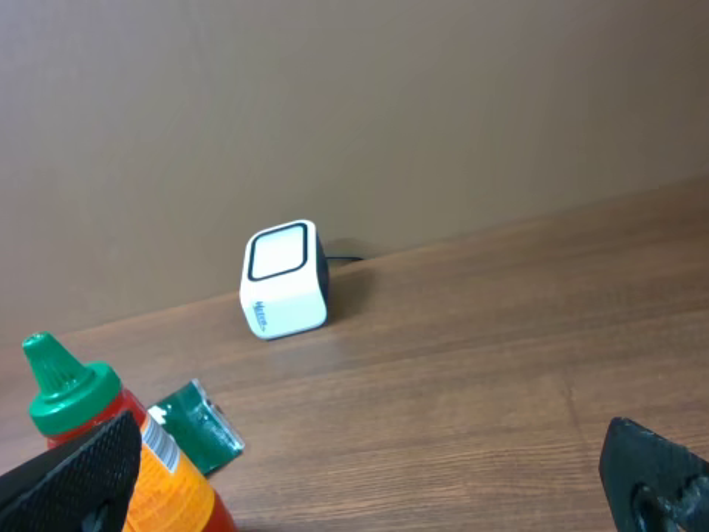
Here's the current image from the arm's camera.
Sliding the green lid straight sideways out of the frame, which way is the longer trip, right or left?
A: right B: left

A

Which statement about distance from the camera is true: the green packet at (x=192, y=420) is nearer or the green lid is nearer?
A: the green packet is nearer B: the green lid is nearer

B

With +z pointing forward from the camera, does the green packet at (x=192, y=420) have the greater z coordinate compared with the green lid?
A: no B: yes

B

